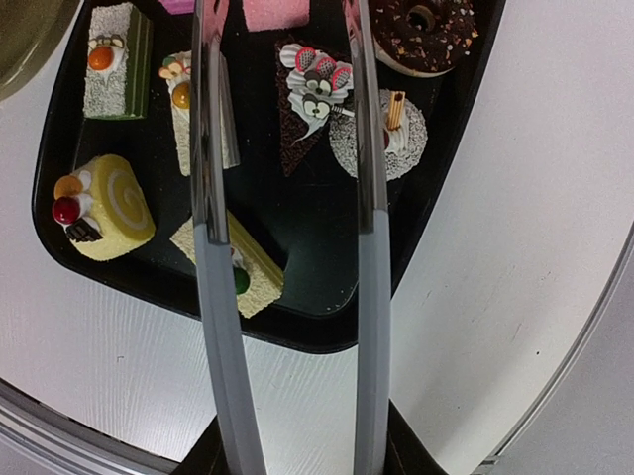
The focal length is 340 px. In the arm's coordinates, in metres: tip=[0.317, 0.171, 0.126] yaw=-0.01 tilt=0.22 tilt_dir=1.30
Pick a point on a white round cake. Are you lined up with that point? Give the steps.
White round cake: at (409, 150)
Spot straight below the gripper: (295, 269)
Error right in the picture ≈ 0.061 m
Error up in the picture ≈ 0.076 m
Picture right, in the arm's axes = (cos(yaw), sin(yaw)) = (cos(-0.01), sin(-0.01)) = (1.000, -0.010)
Picture up, in the arm's axes = (-sin(yaw), cos(yaw)) = (0.010, 1.000)
Move = error right · picture right + error up · picture up = 0.061 · (1.000, -0.010) + 0.076 · (0.010, 1.000) = (0.062, 0.075) m
New position = tip + move = (0.317, 0.171) + (0.062, 0.075) = (0.379, 0.246) m
Length of the move = √(0.062² + 0.075²) = 0.097 m
Lined up (within 0.02 m)? 0.097 ≥ 0.02, so no
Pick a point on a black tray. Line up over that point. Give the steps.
Black tray: at (298, 308)
Spot straight below the gripper: (295, 269)
Error right in the picture ≈ 0.000 m
Error up in the picture ≈ -0.028 m
Picture right, in the arm's axes = (cos(yaw), sin(yaw)) = (cos(-0.01), sin(-0.01)) = (1.000, -0.010)
Picture up, in the arm's axes = (-sin(yaw), cos(yaw)) = (0.010, 1.000)
Move = error right · picture right + error up · picture up = 0.000 · (1.000, -0.010) + (-0.028) · (0.010, 1.000) = (0.000, -0.028) m
New position = tip + move = (0.317, 0.171) + (0.000, -0.028) = (0.317, 0.143) m
Length of the move = √(0.000² + (-0.028)²) = 0.028 m
Lined up before moving (within 0.02 m)? 0.028 ≥ 0.02, so no
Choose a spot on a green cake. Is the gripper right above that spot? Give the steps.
Green cake: at (117, 61)
Spot straight below the gripper: (295, 269)
Error right in the picture ≈ -0.092 m
Error up in the picture ≈ 0.128 m
Picture right, in the arm's axes = (cos(yaw), sin(yaw)) = (cos(-0.01), sin(-0.01)) = (1.000, -0.010)
Picture up, in the arm's axes = (-sin(yaw), cos(yaw)) = (0.010, 1.000)
Move = error right · picture right + error up · picture up = -0.092 · (1.000, -0.010) + 0.128 · (0.010, 1.000) = (-0.091, 0.129) m
New position = tip + move = (0.317, 0.171) + (-0.091, 0.129) = (0.226, 0.300) m
Length of the move = √((-0.091)² + 0.129²) = 0.158 m
Lined up (within 0.02 m)? 0.158 ≥ 0.02, so no
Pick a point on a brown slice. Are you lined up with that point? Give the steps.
Brown slice: at (302, 99)
Spot straight below the gripper: (295, 269)
Error right in the picture ≈ 0.004 m
Error up in the picture ≈ 0.100 m
Picture right, in the arm's axes = (cos(yaw), sin(yaw)) = (cos(-0.01), sin(-0.01)) = (1.000, -0.010)
Picture up, in the arm's axes = (-sin(yaw), cos(yaw)) = (0.010, 1.000)
Move = error right · picture right + error up · picture up = 0.004 · (1.000, -0.010) + 0.100 · (0.010, 1.000) = (0.005, 0.100) m
New position = tip + move = (0.317, 0.171) + (0.005, 0.100) = (0.322, 0.271) m
Length of the move = √(0.005² + 0.100²) = 0.100 m
Lined up (within 0.02 m)? 0.100 ≥ 0.02, so no
